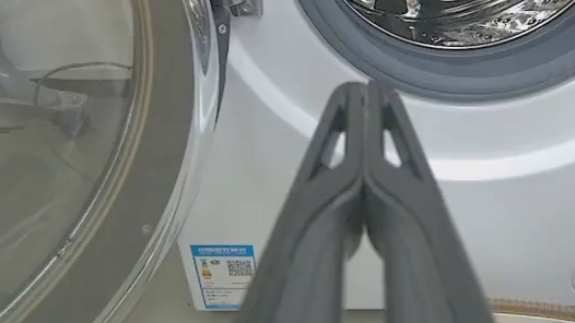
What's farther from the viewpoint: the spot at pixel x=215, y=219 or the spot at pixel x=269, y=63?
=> The spot at pixel x=215, y=219 is further away.
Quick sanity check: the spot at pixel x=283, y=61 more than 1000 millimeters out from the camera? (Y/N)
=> N
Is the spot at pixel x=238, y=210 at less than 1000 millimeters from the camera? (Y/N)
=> Y
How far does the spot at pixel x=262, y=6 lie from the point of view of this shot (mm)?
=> Depth: 451 millimeters.
